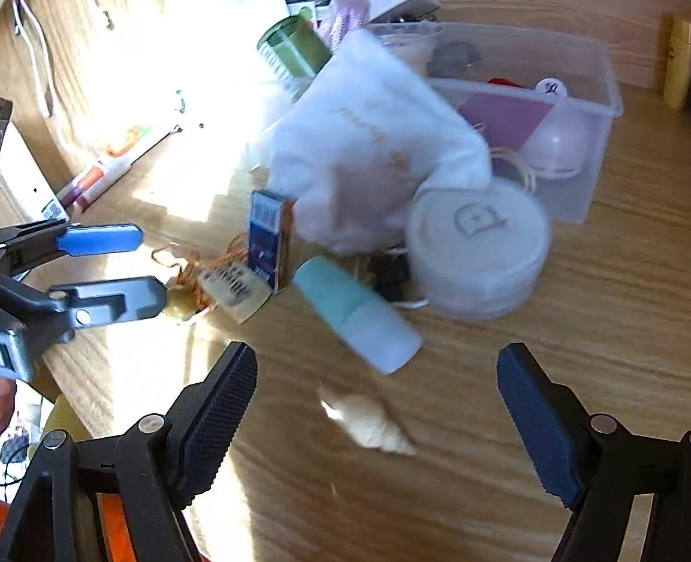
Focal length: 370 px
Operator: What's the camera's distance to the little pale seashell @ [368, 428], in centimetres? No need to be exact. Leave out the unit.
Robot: 13
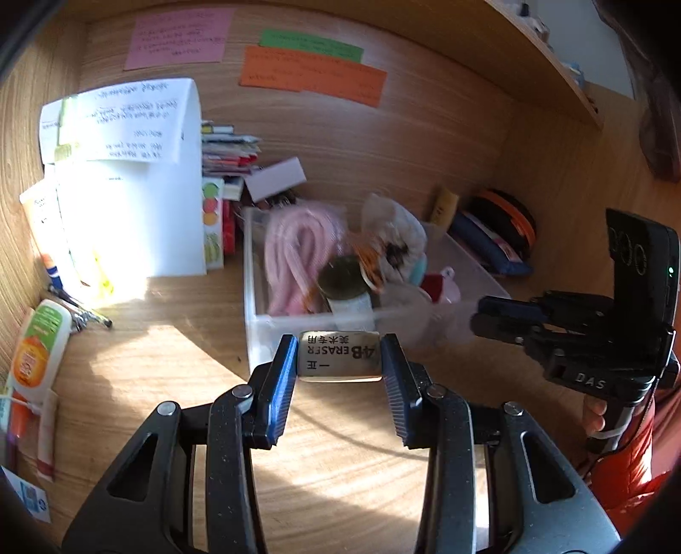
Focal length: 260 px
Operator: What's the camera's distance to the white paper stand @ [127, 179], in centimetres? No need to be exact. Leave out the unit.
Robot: 18
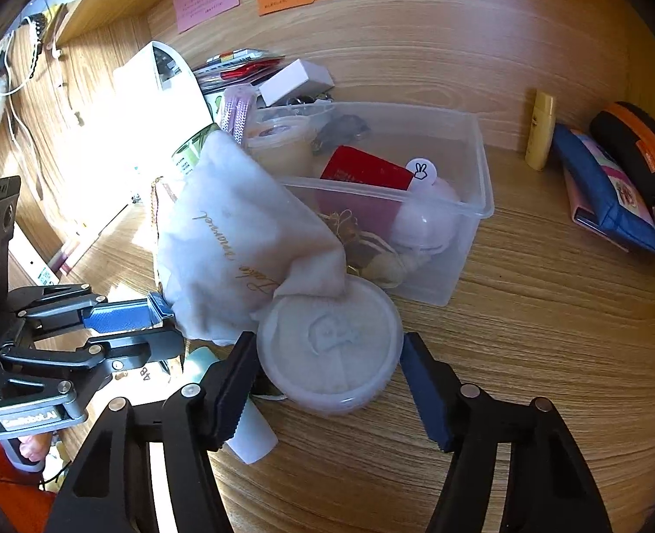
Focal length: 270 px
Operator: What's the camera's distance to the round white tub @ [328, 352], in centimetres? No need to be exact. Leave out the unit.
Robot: 11
